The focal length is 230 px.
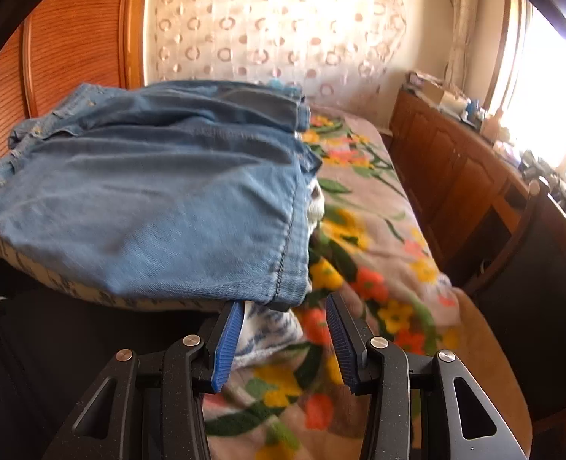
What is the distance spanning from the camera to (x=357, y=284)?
44.8 centimetres

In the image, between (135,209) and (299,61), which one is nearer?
(135,209)

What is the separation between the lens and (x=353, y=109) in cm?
186.3

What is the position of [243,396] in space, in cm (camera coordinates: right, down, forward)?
(-5.8, 24.2, 27.6)

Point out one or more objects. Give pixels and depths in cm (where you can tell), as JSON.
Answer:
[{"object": "floral blanket", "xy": [367, 250], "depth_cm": 51.4}, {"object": "dark chair", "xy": [538, 269]}, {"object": "wooden cabinet", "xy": [454, 174], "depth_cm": 100.7}]

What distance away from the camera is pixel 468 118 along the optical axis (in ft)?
3.526

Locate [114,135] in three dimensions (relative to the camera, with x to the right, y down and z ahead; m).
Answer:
(-0.231, -0.132, 0.242)

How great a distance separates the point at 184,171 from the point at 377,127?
7.181 ft

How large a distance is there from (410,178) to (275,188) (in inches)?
66.69

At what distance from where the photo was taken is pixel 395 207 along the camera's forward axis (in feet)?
2.200

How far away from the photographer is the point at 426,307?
15.84 inches

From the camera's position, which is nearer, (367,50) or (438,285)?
(438,285)

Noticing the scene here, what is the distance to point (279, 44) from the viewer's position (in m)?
1.548

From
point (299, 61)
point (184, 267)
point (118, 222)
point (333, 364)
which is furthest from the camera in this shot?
point (299, 61)

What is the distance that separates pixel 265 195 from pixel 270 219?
0.066 ft

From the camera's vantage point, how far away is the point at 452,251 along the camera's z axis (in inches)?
38.72

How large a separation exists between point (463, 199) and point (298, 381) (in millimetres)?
1160

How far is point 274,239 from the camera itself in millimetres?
156
